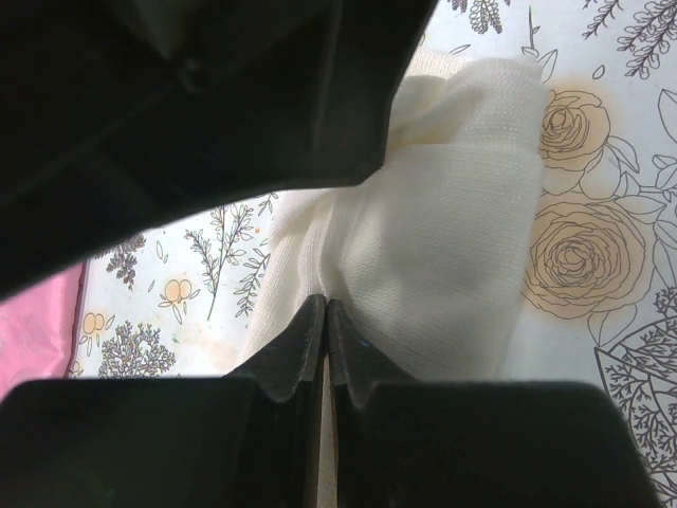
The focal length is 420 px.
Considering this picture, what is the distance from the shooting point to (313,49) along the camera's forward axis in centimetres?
6.4

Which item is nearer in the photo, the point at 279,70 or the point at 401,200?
the point at 279,70

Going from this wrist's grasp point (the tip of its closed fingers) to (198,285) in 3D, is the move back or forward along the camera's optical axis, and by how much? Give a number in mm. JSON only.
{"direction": "forward", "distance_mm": 40}

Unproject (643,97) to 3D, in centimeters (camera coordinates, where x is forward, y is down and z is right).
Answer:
(12.5, -4.9, 9.6)

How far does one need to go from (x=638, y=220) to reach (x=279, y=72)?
4.60 inches

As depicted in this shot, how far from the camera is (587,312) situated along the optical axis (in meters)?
0.13

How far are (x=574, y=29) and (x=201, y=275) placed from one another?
0.561ft

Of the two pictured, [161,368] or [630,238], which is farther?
[161,368]

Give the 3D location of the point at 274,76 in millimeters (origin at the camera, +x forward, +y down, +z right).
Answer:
(67, -29, -9)

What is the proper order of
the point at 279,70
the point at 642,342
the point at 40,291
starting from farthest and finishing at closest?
the point at 40,291 > the point at 642,342 > the point at 279,70

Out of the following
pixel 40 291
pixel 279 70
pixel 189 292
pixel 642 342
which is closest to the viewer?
pixel 279 70

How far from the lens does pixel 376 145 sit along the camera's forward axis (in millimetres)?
112

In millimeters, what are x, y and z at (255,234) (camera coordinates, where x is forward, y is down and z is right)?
(179, -10, -32)

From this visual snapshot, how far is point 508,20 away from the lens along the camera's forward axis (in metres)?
0.14

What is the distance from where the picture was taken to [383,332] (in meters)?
0.13

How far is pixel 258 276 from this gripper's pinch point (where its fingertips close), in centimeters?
4.0

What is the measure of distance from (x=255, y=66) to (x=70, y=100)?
0.105ft

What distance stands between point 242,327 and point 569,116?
144 mm

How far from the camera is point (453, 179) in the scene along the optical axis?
0.12 meters

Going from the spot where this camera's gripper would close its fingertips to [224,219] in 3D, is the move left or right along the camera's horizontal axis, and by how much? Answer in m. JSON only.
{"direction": "left", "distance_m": 0.046}

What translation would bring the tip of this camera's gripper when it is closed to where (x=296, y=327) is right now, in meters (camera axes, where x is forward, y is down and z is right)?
(-0.039, 0.000, -0.007)

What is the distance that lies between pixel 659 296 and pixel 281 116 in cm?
11.9

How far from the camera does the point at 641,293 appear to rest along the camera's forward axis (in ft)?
0.40

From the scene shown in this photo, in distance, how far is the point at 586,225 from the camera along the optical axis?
0.422ft

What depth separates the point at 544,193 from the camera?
13.4 cm

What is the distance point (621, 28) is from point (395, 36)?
99 mm

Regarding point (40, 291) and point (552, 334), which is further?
point (40, 291)
